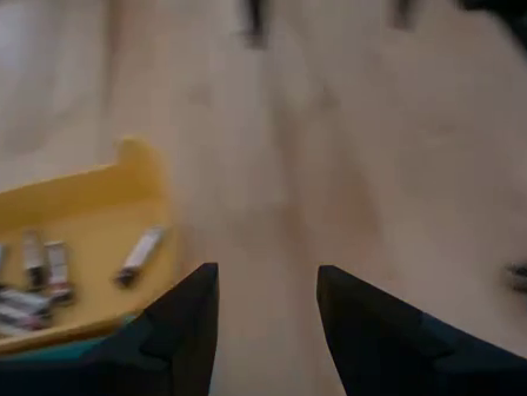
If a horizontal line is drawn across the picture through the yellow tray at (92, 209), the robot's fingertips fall below it.
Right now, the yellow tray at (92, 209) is 7in from the gripper tips.
